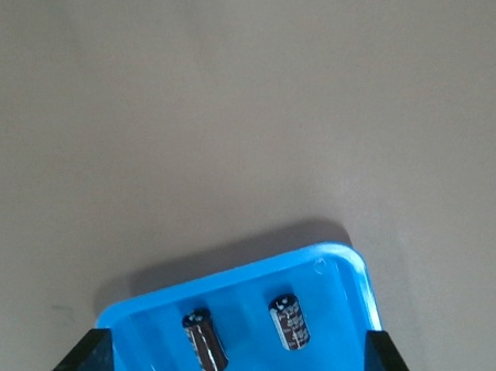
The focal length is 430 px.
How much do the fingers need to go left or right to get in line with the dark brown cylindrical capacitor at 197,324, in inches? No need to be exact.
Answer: left by 2
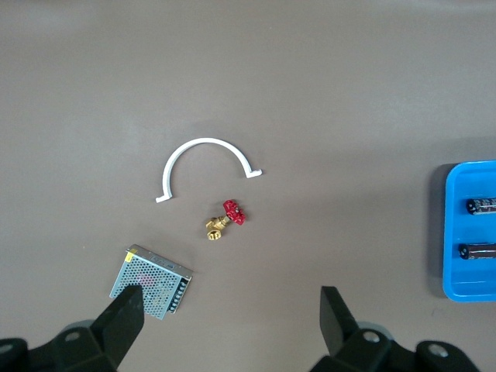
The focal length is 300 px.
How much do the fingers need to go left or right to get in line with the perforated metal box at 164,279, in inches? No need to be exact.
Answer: left by 6
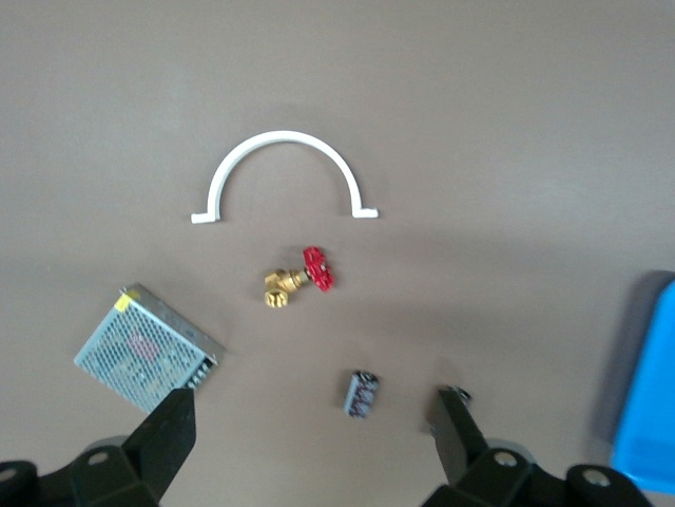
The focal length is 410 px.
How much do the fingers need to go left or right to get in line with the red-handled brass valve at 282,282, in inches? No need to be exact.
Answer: left by 2
